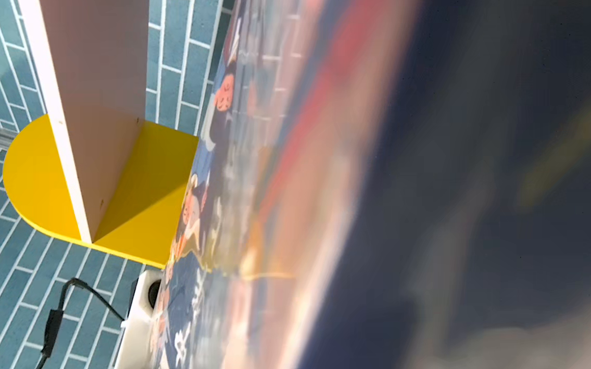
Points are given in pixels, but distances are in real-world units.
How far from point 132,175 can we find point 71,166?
0.171 metres

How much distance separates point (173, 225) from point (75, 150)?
7.24 inches

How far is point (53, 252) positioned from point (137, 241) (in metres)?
0.406

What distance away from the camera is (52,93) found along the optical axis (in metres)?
0.216

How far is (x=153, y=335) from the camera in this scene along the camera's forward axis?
0.622 feet

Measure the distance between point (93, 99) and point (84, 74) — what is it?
3.5 centimetres

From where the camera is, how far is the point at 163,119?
69.3 cm

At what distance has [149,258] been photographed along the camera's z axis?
400 mm

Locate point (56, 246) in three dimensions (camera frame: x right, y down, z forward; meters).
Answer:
(-0.510, 0.123, 0.663)

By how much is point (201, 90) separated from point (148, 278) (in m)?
0.482

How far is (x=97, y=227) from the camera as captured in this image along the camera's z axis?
387mm

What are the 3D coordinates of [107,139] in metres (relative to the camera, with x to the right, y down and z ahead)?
(-0.198, -0.045, 0.343)

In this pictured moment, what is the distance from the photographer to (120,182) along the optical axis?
434 millimetres

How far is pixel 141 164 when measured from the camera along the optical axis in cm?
46.0

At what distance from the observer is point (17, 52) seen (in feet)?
1.909

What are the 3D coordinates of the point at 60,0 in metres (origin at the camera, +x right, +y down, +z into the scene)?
(-0.137, -0.101, 0.191)

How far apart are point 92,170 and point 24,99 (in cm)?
52.7

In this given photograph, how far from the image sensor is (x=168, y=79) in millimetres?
619
